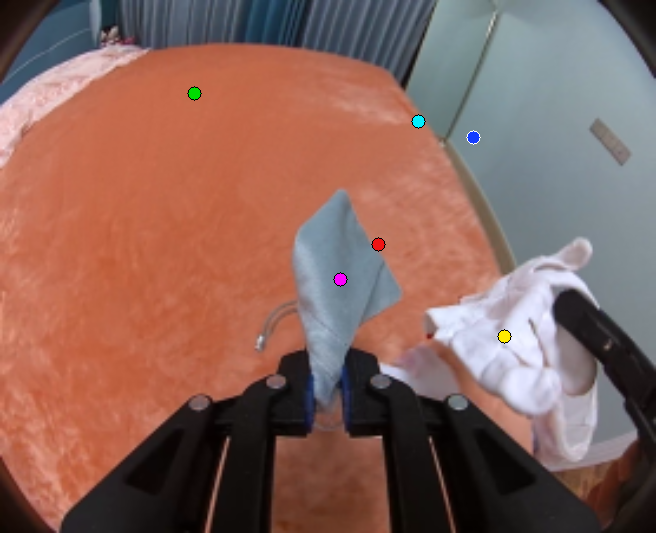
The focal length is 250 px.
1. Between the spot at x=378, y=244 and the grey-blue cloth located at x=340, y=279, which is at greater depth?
spot at x=378, y=244
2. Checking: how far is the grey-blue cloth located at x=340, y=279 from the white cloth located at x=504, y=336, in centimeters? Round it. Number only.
8
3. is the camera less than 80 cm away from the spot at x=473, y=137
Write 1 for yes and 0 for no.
0
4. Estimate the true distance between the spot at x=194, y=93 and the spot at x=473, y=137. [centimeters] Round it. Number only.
175
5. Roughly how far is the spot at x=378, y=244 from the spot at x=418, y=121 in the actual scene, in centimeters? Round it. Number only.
52
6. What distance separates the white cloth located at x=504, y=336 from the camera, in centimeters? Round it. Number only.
9
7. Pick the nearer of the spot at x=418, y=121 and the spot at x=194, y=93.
spot at x=194, y=93
